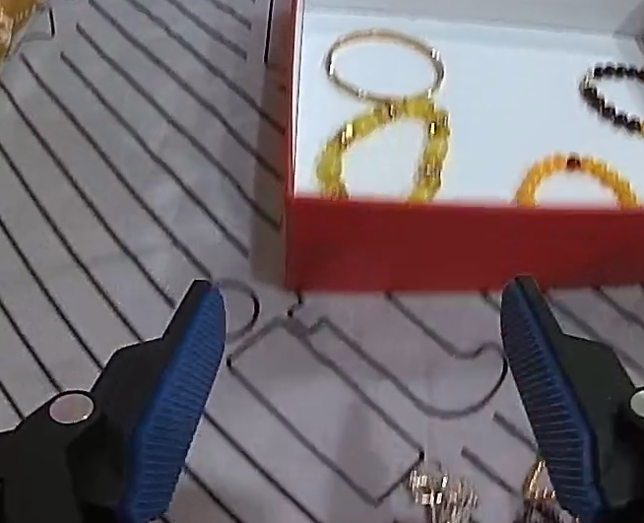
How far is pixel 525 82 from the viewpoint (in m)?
0.305

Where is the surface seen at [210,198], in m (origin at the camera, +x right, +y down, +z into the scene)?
(-0.048, -0.026, 0.255)

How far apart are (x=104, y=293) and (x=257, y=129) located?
105mm

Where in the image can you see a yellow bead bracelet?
(387, 149)

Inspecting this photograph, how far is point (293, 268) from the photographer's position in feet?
0.722

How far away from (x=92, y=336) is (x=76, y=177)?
7.6 cm

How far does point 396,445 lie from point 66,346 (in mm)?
127

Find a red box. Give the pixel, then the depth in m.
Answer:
(516, 253), 0.210 m

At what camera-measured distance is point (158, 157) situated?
0.263m

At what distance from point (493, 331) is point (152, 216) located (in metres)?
0.147

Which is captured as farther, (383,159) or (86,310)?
(383,159)

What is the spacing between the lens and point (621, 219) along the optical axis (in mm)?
191

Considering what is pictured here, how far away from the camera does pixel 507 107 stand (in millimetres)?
294

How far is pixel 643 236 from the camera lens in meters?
0.203

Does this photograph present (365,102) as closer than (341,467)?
No

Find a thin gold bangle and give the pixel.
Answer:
[383,65]

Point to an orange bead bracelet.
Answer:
(575, 179)

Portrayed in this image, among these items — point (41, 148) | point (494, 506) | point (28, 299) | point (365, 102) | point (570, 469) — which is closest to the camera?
point (570, 469)

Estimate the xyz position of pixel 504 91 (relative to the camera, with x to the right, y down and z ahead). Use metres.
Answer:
(0.097, -0.088, 0.301)

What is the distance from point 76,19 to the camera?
0.306 m

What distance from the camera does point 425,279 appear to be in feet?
0.749

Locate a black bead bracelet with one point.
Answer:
(633, 100)
